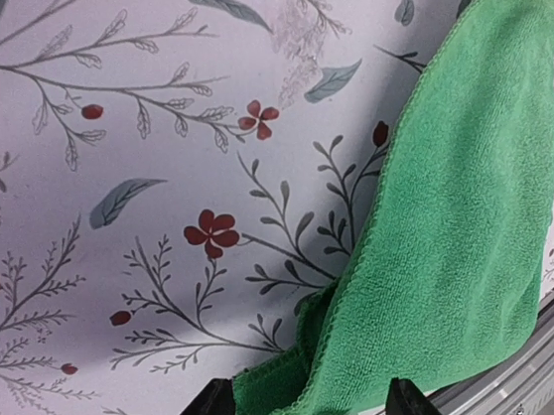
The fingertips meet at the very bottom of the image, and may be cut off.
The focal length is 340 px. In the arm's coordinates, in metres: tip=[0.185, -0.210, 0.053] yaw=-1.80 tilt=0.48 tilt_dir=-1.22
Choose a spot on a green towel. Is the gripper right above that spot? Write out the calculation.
Green towel: pixel (433, 303)
Where the gripper would land: (264, 326)
Error right in the picture: about 0.069 m
Error up in the picture: about 0.007 m
Picture right, in the arm's axes = (cos(yaw), sin(yaw)) = (cos(-1.80), sin(-1.80)) = (-0.227, -0.974)
Picture up, in the arm's axes = (-sin(yaw), cos(yaw)) = (0.974, -0.227)
Move = error right * picture right + error up * picture up = 0.069 * (-0.227, -0.974) + 0.007 * (0.974, -0.227) = (-0.009, -0.069) m
New position = tip + move = (0.185, -0.210) + (-0.009, -0.069) = (0.176, -0.279) m
Distance to move = sqrt((-0.009)^2 + (-0.069)^2) = 0.070 m
Lined up (within 0.02 m)? 0.070 >= 0.02, so no
